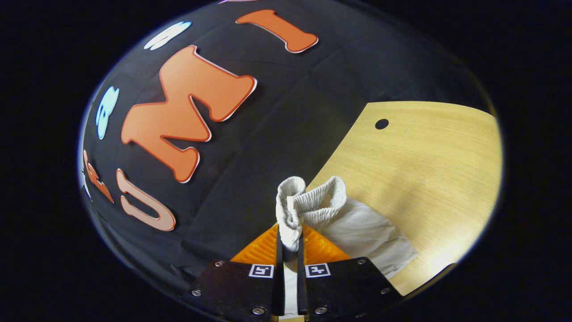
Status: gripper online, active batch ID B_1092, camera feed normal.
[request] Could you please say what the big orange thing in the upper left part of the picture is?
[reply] A letter M
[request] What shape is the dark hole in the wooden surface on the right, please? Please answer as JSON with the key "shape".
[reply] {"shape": "round"}
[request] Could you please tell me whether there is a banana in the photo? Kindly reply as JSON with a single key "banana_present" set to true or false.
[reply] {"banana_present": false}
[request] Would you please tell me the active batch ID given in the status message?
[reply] B_1092
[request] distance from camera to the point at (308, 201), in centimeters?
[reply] 14
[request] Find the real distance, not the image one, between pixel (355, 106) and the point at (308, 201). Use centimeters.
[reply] 52
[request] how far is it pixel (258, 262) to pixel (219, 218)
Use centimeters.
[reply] 49
